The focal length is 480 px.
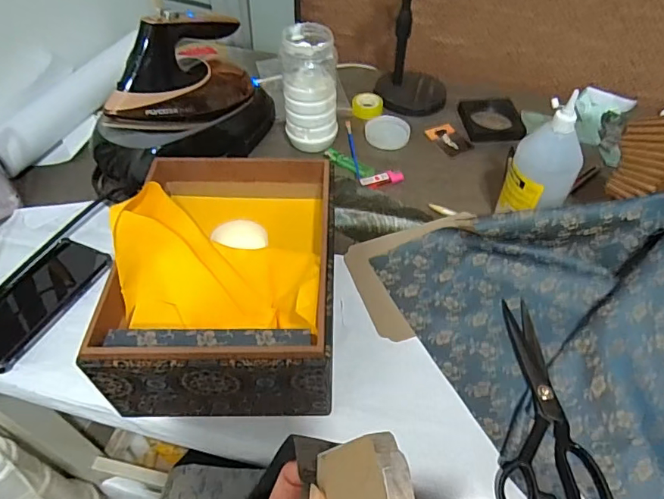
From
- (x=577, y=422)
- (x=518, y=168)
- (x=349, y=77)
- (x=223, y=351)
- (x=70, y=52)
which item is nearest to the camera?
(x=223, y=351)

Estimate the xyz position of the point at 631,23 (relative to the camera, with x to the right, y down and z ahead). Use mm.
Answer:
(483, -364, 753)

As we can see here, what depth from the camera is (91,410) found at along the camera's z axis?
1.685ft

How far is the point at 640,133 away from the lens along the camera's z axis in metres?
0.53

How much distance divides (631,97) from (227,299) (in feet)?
2.52

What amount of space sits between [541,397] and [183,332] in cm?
35.5

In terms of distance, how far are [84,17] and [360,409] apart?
0.75 m

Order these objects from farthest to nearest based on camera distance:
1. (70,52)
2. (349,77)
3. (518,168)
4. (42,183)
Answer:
(349,77) → (70,52) → (42,183) → (518,168)

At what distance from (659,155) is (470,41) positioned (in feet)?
1.41

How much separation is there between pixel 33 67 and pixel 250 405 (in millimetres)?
617

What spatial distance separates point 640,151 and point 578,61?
37.2cm

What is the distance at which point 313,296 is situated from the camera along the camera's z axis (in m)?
0.43

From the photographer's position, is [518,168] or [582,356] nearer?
[582,356]

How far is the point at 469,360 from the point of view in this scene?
0.52m

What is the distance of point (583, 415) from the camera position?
0.47m

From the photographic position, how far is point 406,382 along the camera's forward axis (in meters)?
0.51

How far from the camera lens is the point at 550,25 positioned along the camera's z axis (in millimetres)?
800

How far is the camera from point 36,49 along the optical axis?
0.74m

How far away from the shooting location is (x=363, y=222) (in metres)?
0.65

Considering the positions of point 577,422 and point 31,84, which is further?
point 31,84

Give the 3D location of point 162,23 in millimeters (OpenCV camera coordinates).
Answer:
(-205, -274, 602)

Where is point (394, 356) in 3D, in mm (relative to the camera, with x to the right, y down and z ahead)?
(69, 116, 526)

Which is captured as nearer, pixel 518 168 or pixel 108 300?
pixel 108 300
